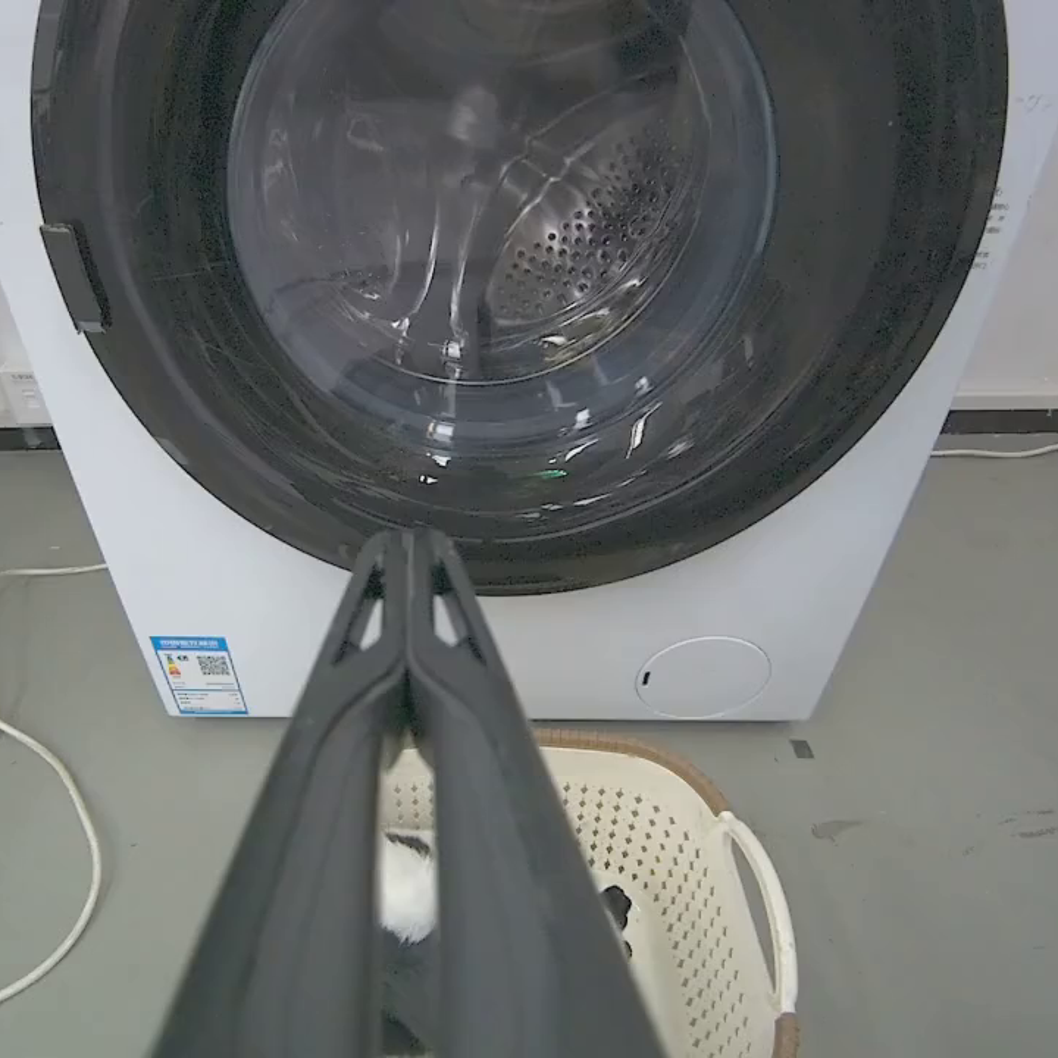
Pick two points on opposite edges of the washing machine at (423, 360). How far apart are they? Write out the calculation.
Physical size ≈ 58.5 cm
Endpoints: (31, 360), (966, 360)
Size in the image = 966 − 31 = 935 px
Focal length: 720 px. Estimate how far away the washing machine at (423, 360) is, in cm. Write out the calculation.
Depth = focal length × physical size ÷ size in the image = 720 × 58.5 ÷ 935 = 45.0 cm
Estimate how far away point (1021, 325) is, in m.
0.940
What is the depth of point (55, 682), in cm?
76.4
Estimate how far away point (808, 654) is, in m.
0.590
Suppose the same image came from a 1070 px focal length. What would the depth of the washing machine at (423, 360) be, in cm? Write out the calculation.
Depth = focal length × physical size ÷ size in the image = 1070 × 58.5 ÷ 935 = 66.9 cm
